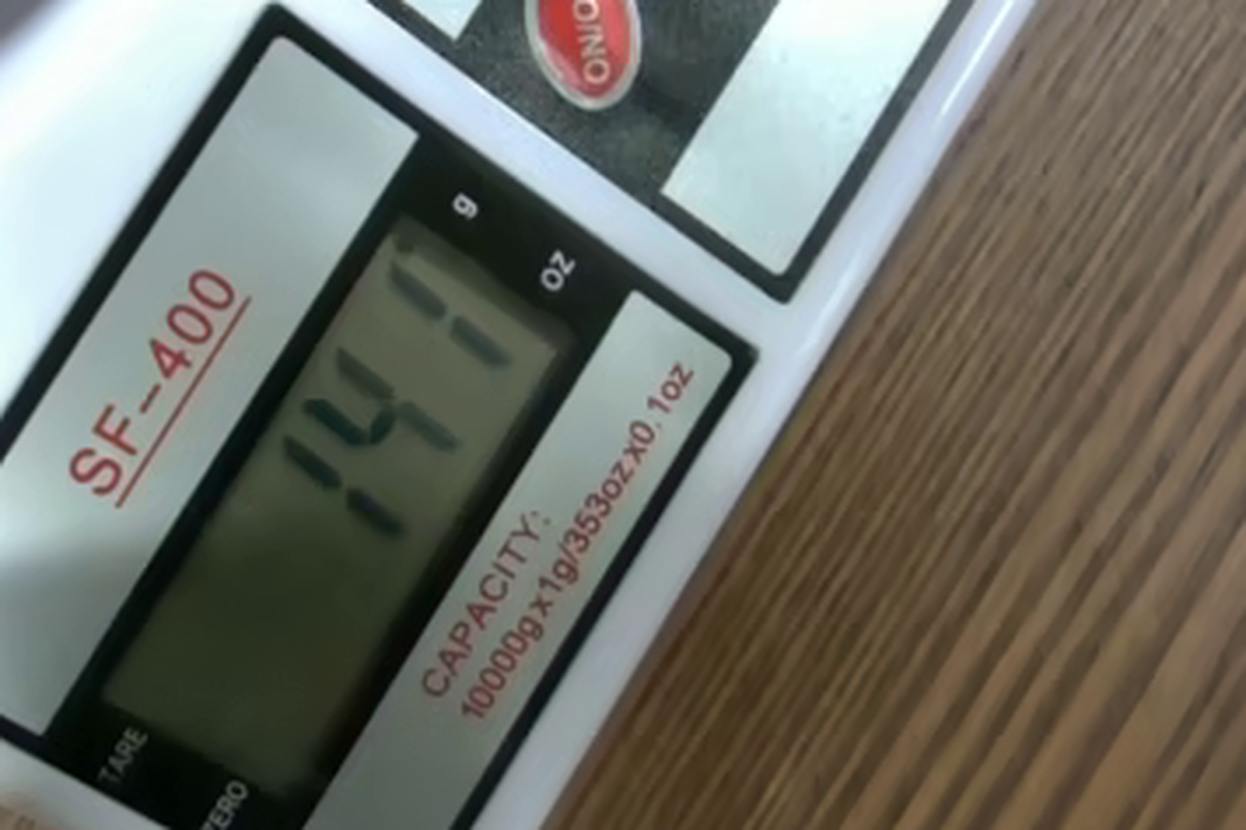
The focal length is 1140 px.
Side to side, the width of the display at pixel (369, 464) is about 2.1cm.
